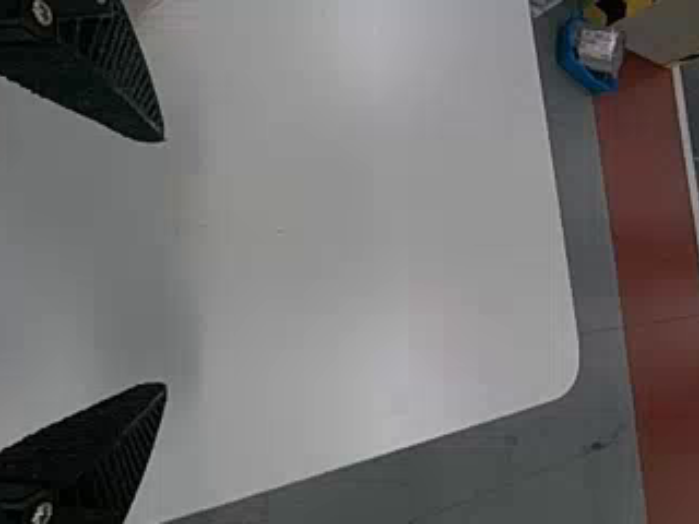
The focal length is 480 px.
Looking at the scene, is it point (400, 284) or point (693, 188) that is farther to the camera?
point (693, 188)

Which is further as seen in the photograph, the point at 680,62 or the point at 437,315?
the point at 680,62

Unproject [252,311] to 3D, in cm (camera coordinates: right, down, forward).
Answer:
(-5.2, 2.6, 25.3)

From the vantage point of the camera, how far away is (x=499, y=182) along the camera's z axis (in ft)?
1.220

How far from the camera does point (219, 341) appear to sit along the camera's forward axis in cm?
24.1

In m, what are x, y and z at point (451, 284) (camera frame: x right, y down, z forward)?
(0.071, 0.016, 0.331)

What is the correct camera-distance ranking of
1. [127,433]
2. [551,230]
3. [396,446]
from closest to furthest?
[127,433] → [396,446] → [551,230]

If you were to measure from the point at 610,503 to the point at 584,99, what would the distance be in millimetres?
1621

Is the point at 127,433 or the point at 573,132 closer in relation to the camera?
the point at 127,433

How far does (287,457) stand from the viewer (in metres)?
0.252

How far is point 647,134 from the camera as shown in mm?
2296

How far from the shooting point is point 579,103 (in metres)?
1.986

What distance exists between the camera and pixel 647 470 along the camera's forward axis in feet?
6.220

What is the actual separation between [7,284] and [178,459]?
0.352 ft

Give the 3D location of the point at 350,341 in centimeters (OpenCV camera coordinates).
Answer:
(0.1, 4.7, 28.2)

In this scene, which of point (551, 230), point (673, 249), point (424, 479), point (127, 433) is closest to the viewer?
point (127, 433)

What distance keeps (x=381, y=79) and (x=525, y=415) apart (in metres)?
1.487

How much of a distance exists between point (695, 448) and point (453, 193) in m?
2.508

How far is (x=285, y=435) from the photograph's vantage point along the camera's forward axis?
0.831 ft

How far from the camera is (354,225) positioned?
29.5 centimetres

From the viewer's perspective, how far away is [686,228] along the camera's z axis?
2.386 m

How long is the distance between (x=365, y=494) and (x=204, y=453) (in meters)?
1.093

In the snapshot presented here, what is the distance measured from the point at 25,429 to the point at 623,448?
2133 millimetres
